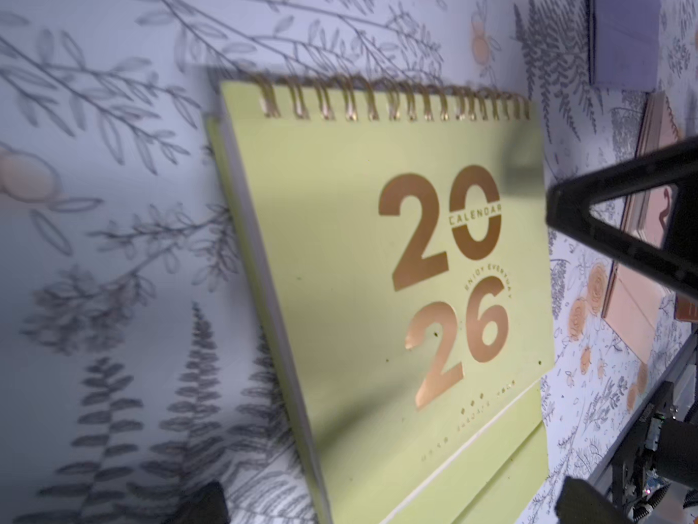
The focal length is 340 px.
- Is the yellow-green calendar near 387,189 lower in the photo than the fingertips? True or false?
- False
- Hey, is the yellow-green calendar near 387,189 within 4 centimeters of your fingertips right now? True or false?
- False
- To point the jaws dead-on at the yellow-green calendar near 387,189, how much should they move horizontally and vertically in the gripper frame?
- 0.1 centimeters to the left, then 6.8 centimeters up
